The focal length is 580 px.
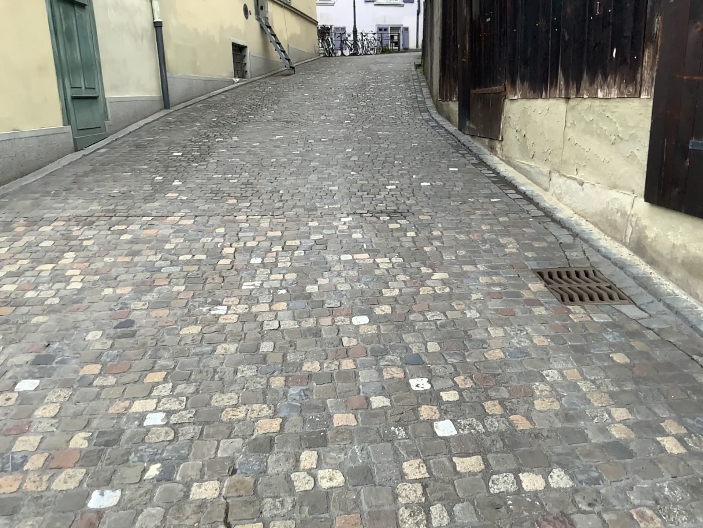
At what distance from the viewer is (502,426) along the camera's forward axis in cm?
221

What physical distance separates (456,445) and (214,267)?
2.14 metres

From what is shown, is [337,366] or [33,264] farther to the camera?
[33,264]

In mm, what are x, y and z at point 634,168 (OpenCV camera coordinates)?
(1779, -594, 3598)

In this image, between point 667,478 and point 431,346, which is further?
point 431,346

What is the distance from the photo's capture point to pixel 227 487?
6.41 ft

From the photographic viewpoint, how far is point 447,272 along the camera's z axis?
3598mm

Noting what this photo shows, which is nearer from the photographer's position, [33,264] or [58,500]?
[58,500]

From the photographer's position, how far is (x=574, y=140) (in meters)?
4.46

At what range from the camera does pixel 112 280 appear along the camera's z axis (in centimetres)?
355

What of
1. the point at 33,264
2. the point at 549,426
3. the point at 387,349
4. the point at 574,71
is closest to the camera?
the point at 549,426

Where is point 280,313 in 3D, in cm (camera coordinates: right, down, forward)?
(-35, 27, 316)

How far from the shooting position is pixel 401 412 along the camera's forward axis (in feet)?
7.60

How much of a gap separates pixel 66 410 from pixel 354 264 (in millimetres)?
1912

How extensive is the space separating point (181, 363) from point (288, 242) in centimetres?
158

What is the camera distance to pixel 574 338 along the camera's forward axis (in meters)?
2.83

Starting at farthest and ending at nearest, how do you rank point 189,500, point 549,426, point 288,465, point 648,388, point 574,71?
point 574,71 → point 648,388 → point 549,426 → point 288,465 → point 189,500

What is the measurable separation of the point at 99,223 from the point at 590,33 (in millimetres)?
3882

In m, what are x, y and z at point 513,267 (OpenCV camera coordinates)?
(1.06, 0.02, 3.67)

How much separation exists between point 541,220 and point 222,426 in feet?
10.4

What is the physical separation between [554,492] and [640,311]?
61.2 inches

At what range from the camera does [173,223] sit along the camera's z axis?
4.53 meters

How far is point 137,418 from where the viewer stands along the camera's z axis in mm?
2318
